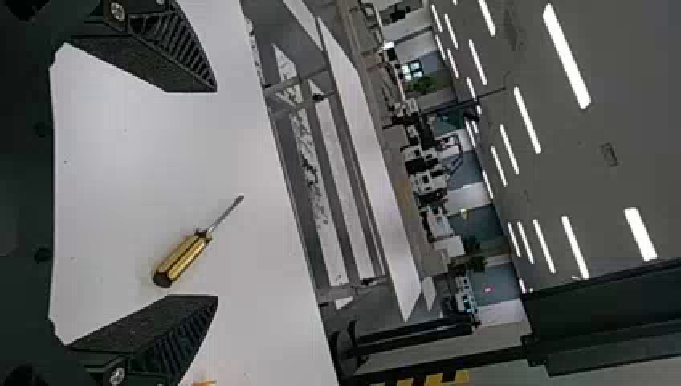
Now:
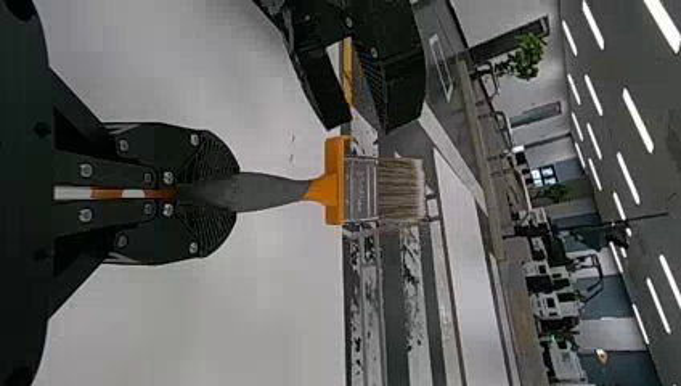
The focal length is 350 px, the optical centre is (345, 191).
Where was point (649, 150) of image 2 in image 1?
[492, 34]
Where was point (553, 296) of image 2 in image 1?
[427, 174]
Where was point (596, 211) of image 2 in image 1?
[455, 98]
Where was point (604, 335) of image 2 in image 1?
[465, 198]
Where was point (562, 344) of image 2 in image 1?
[436, 211]
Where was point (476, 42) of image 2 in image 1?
out of view
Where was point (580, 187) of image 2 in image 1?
[442, 78]
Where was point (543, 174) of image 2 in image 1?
[411, 68]
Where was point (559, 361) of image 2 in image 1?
[434, 224]
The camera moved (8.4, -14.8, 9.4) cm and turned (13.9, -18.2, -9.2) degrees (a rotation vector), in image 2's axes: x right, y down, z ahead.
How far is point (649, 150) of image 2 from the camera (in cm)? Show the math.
Match in image 1: (492, 34)
Lens distortion: small
With the camera's turn undone = (492, 34) rotated by (-13.9, 18.2, 9.2) degrees = (652, 143)
Parallax in y = 143 − 150 = -7 px, too small to triangulate
Depth by eye ≈ 568.7 cm
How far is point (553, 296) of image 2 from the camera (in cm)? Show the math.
Match in image 1: (427, 174)
Lens distortion: small
With the camera's turn undone = (427, 174) rotated by (-13.9, 18.2, 9.2) degrees = (557, 290)
Parallax in y = 290 − 296 = -6 px, too small to triangulate
Depth by eye ≈ 799.1 cm
